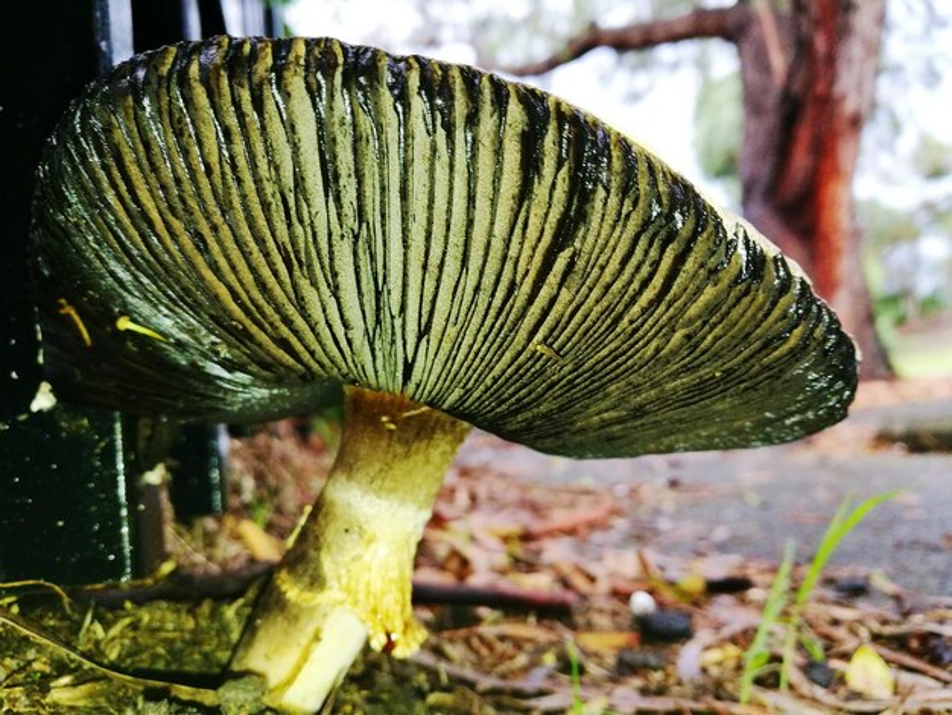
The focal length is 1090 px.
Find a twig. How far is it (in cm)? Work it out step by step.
Position in the image: (495, 597)
Endpoints: (414, 592), (575, 603)
Span in the image = √((575 - 414)² + (603 - 592)²) = 161 px
Real span ≈ 4.5 cm
Distance from the camera = focal length · real span / span in the image = 1090 · 4.5 / 161 = 30.5 cm
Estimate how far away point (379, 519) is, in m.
0.23
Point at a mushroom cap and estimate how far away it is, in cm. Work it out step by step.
Position in the image: (411, 257)
Endpoints: (40, 184), (849, 343)
Span in the image = √((849 - 40)² + (343 - 184)²) = 824 px
Real span ≈ 15.2 cm
Distance from the camera = focal length · real span / span in the image = 1090 · 15.2 / 824 = 20.1 cm
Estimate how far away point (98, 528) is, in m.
0.25
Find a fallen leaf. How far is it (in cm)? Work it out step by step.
Position in the image: (606, 641)
Endpoints: (575, 641), (637, 639)
Span in the image = √((637 - 575)² + (641 - 639)²) = 62 px
Real span ≈ 1.7 cm
Distance from the camera = focal length · real span / span in the image = 1090 · 1.7 / 62 = 29.9 cm
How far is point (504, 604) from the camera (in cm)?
30.2
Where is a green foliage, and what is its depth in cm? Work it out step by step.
Position in the image: (800, 597)
Endpoints: (741, 702), (885, 492)
Span in the image = √((885 - 741)² + (702 - 492)²) = 255 px
Real span ≈ 6.5 cm
Distance from the camera = focal length · real span / span in the image = 1090 · 6.5 / 255 = 27.8 cm
